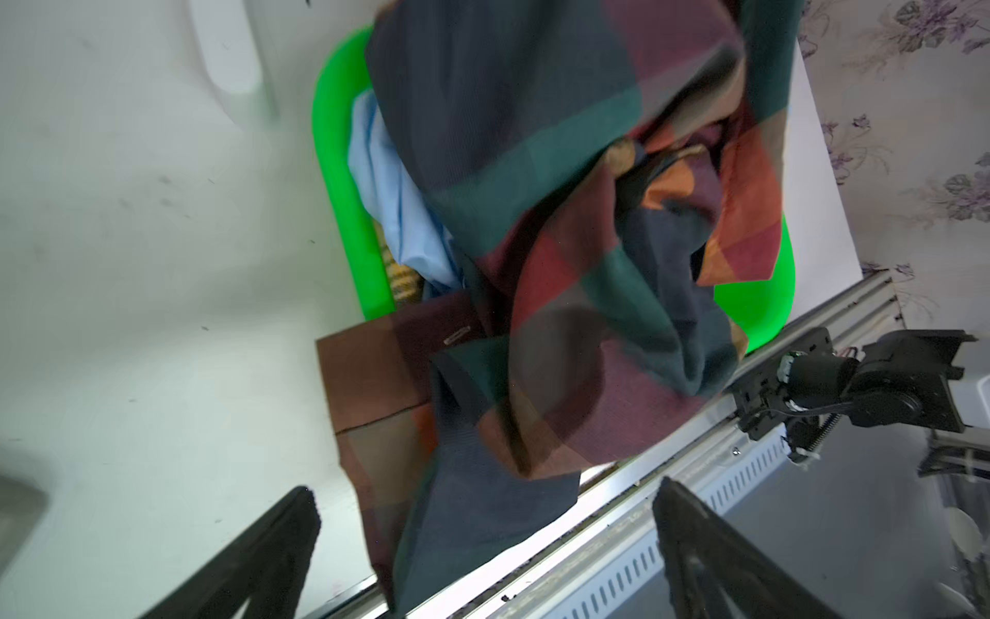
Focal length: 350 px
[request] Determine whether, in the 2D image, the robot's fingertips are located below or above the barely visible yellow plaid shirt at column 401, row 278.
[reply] below
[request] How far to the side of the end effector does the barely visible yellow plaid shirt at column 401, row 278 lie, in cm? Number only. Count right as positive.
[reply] -5
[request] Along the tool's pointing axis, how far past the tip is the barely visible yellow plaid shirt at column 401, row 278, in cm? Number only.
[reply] 11
